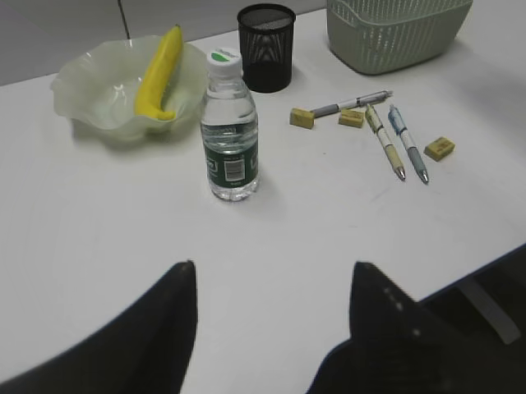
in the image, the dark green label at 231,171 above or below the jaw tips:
Above
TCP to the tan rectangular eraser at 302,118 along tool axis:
43 cm
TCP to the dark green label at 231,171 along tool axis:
30 cm
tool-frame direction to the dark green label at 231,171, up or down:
Down
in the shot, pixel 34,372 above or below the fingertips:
Below
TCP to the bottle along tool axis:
28 cm
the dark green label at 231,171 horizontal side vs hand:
Left
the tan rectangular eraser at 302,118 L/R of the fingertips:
Right
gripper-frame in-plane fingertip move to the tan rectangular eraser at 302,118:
5 cm right / 4 cm down
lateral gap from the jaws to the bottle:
4 cm left
